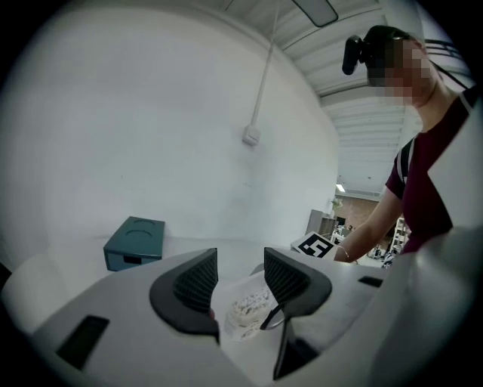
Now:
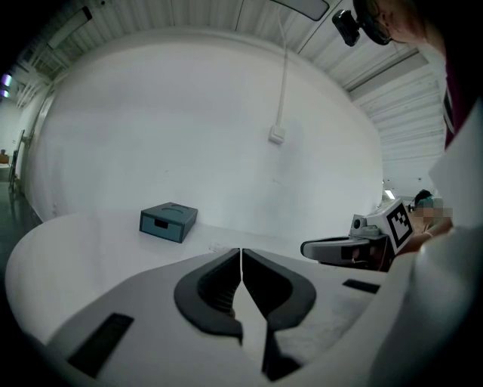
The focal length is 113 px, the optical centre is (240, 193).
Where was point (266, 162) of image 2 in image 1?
[238, 165]
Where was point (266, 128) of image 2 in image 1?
[240, 128]
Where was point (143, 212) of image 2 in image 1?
[106, 248]
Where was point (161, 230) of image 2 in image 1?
[134, 266]
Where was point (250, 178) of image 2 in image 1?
[221, 182]
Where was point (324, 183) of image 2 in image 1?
[289, 184]
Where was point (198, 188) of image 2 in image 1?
[162, 197]
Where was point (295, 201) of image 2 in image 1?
[263, 203]
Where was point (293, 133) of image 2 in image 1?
[266, 135]
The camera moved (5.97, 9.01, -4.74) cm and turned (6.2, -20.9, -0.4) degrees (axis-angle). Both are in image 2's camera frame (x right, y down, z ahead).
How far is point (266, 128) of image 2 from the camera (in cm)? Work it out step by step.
Same point in image 1: (240, 128)
Lens distortion: too large to triangulate
Estimated depth ≈ 61.3 cm
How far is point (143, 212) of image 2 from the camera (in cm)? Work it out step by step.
Same point in image 1: (106, 248)
Lens distortion: too large to triangulate
Estimated depth ≈ 28.6 cm
